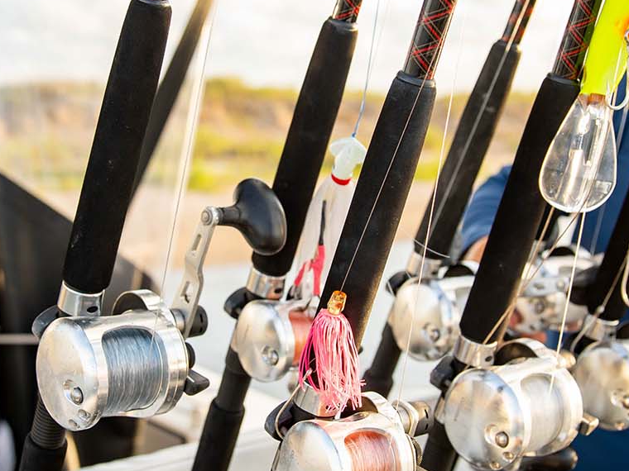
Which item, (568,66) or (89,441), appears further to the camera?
(89,441)

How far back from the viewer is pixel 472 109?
1.14m

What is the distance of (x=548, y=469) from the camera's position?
113cm

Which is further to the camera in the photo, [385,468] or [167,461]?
[167,461]

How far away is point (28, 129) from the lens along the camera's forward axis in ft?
10.6

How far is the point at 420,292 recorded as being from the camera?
103 centimetres

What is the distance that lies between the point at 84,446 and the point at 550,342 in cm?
182

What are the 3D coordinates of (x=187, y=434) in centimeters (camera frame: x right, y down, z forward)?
(-31, 49, 241)

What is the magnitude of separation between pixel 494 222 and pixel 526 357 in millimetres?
145

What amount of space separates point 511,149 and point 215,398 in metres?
0.81

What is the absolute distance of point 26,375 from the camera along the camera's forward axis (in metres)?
2.85

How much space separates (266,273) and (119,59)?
24 cm

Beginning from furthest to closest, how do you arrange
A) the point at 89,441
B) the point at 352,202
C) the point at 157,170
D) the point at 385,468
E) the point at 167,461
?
the point at 157,170
the point at 89,441
the point at 167,461
the point at 352,202
the point at 385,468

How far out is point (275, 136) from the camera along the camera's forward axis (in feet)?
5.32

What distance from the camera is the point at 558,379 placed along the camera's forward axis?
0.88m

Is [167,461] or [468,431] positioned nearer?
[468,431]

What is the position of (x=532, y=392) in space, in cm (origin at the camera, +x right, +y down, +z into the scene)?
(19, 13, 85)

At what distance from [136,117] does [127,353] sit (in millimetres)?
230

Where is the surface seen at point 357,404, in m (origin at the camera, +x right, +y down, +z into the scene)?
(0.03, 0.14, 0.81)

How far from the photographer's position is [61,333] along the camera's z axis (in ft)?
2.55

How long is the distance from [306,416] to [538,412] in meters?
0.20

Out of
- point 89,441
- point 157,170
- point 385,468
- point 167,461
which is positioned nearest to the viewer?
point 385,468

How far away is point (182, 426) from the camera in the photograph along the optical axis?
2449 mm
